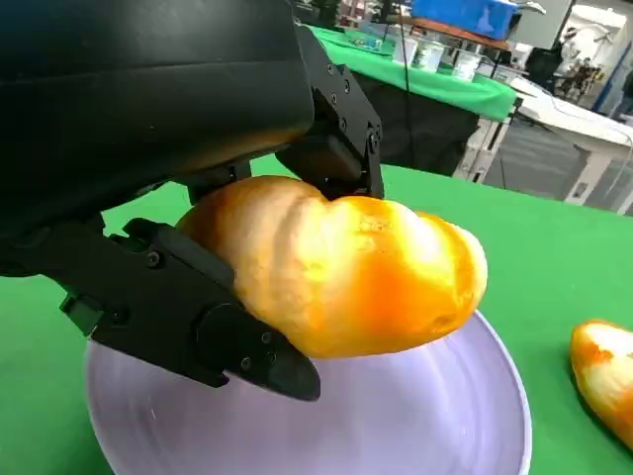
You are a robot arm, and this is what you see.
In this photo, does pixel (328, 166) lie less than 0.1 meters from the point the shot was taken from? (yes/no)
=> No.
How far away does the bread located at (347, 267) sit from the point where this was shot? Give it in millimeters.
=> 99 millimeters.
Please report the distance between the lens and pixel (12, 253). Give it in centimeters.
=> 6.5 centimeters.
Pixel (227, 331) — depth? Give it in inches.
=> 3.6 inches.
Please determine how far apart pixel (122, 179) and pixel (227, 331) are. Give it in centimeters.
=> 4.4 centimeters.
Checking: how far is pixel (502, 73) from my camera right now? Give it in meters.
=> 1.149 meters.
